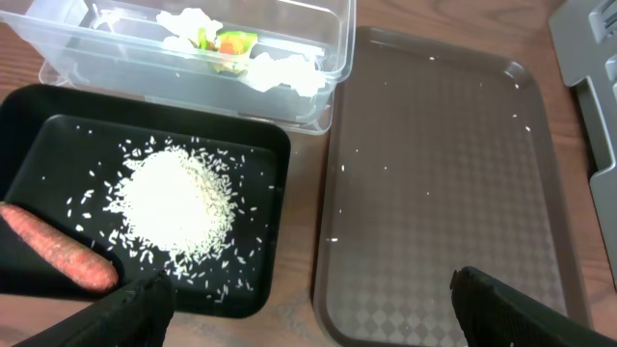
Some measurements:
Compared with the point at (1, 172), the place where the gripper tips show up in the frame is lower.
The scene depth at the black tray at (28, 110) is 0.313 m.
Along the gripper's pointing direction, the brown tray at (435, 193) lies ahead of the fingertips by 0.257 m.
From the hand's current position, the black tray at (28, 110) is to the left.
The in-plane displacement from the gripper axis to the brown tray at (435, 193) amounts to 0.150 m right and 0.114 m down.
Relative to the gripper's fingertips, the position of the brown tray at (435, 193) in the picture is higher.
